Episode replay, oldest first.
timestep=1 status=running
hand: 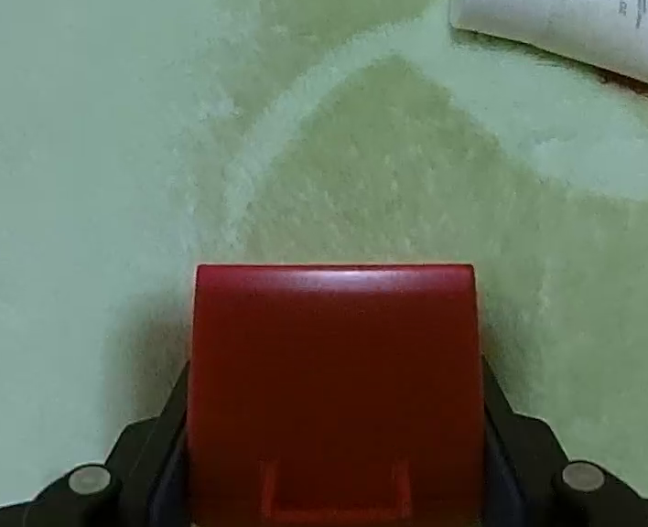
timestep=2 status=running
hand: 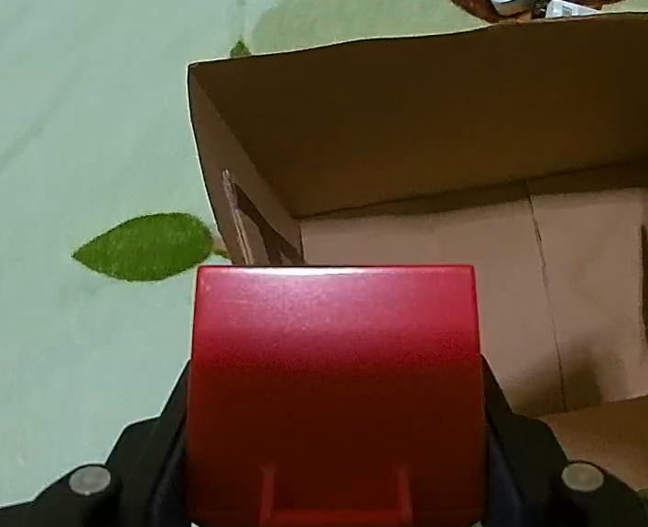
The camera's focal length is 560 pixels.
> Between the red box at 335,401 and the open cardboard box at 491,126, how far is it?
18.0 centimetres
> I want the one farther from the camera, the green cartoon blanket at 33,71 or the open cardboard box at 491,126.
Looks like the green cartoon blanket.
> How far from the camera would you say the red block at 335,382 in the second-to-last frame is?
About 8.9 centimetres from the camera.
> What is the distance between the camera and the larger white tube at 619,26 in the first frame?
The camera is 11.7 centimetres from the larger white tube at 619,26 in the first frame.
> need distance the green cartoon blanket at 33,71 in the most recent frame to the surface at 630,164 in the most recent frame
roughly 41.4 centimetres
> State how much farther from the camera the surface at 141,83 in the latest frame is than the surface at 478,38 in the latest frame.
That's about 18.2 centimetres.
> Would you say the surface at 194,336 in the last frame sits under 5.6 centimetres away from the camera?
Nope
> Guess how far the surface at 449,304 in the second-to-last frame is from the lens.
About 9.0 centimetres from the camera.
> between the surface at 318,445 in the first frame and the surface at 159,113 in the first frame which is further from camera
The surface at 159,113 in the first frame is further.
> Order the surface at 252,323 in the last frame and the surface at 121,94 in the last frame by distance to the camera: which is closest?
The nearer one is the surface at 252,323 in the last frame.
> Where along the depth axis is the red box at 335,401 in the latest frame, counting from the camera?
The depth is 8.8 centimetres.
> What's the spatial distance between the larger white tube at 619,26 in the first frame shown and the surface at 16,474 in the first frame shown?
That's roughly 18.7 centimetres.
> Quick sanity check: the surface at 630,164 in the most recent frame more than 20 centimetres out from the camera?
Yep
